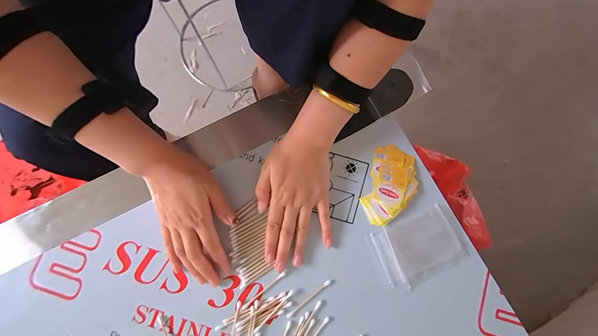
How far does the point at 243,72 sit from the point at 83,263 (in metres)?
0.719

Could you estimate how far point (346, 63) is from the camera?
0.291 metres

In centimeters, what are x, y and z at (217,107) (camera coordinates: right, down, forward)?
(-26.6, -19.8, 86.6)

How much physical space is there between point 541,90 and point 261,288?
1311 millimetres

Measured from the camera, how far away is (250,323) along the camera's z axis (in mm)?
340

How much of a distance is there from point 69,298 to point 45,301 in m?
0.032

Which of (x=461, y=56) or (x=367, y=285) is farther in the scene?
(x=461, y=56)

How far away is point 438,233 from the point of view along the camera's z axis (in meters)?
0.367

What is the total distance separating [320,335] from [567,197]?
1.248m

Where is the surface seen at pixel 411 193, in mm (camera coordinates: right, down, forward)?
(155, 35, 367)

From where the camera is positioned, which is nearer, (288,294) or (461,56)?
(288,294)

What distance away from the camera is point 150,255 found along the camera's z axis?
1.171 feet

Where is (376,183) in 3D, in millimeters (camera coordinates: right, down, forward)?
(107, 21, 367)

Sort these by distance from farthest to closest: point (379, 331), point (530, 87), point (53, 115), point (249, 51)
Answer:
point (530, 87)
point (249, 51)
point (379, 331)
point (53, 115)

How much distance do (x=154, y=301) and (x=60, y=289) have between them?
4.81 inches

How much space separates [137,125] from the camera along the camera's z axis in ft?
0.982

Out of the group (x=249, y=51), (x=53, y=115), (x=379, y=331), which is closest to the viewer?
(x=53, y=115)

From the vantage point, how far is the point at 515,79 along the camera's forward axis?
1105 mm

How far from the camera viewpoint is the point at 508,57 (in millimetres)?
1082

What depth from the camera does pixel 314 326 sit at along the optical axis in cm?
34.5

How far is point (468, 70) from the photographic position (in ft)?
3.009

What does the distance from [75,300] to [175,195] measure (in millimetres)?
202

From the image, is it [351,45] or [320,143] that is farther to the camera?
[320,143]
